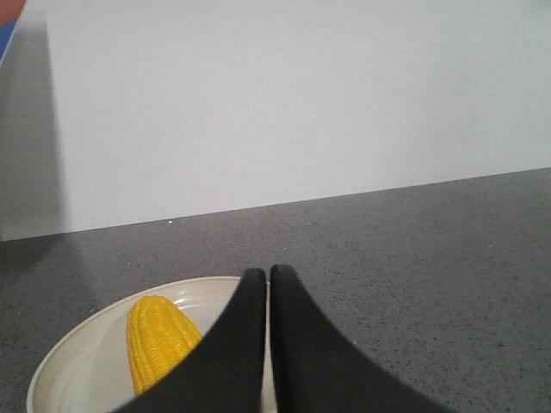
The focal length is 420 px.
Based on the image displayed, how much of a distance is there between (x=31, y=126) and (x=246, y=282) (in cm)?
62.5

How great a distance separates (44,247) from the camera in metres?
0.609

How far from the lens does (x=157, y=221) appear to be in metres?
0.644

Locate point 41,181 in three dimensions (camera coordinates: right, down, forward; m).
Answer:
(-0.332, -0.010, 0.646)

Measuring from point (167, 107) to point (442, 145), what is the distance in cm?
43.0

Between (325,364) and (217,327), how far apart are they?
0.079 feet

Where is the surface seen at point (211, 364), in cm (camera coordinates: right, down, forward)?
(-0.9, 3.0, 7.3)

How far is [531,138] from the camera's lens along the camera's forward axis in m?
0.692

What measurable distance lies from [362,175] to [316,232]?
8.63 inches

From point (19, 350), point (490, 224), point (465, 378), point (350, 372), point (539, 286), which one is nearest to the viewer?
point (350, 372)

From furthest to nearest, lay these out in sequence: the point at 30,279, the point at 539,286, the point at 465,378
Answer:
the point at 30,279, the point at 539,286, the point at 465,378

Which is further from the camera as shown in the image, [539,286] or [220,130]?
[220,130]

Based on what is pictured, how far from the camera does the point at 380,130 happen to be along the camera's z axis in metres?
0.668

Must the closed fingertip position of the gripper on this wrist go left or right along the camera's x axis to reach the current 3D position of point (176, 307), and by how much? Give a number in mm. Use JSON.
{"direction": "left", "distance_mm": 68}

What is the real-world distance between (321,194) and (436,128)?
208mm

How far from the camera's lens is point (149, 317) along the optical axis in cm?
32.2

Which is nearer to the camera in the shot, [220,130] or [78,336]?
[78,336]

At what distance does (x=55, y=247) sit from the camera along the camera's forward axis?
60.2cm

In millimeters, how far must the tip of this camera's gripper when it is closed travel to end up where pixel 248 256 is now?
358

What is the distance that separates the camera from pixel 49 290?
47.5 cm

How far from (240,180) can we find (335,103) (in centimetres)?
18.7

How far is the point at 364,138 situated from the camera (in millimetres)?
669

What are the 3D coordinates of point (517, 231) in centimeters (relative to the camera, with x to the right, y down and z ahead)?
(25.6, 4.4, 43.5)

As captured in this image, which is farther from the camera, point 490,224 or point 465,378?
point 490,224

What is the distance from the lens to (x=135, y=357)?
0.286m

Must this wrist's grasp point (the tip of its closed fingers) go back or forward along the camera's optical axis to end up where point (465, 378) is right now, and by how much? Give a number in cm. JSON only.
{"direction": "forward", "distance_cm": 13.5}

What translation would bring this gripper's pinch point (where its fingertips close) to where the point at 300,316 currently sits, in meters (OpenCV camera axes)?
(0.007, -0.003, -0.031)
